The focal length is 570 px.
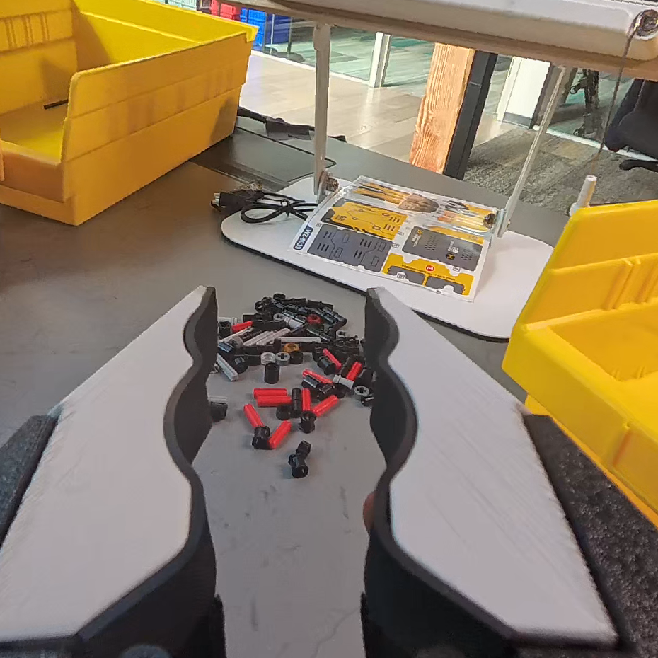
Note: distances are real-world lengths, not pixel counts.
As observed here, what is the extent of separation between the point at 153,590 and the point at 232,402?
0.670 ft

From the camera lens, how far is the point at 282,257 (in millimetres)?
385

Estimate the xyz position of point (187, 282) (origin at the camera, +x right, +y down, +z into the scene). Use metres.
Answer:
(-0.091, -0.027, 0.350)

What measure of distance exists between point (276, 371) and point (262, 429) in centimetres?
4.0

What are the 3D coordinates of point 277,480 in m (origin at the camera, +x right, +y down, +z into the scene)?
(-0.023, 0.063, 0.232)

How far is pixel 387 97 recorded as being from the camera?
154.05 inches

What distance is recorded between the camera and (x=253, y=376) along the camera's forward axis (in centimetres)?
28.5

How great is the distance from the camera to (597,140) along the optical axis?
3.627 m

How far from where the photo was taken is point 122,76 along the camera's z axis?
0.368 metres

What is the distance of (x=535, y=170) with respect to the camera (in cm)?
300.1

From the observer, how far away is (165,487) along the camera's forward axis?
0.077m

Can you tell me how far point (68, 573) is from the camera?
6.5cm

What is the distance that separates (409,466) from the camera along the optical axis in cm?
8.4

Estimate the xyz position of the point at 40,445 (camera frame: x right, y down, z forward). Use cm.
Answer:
(-4.4, 1.8, 8.3)
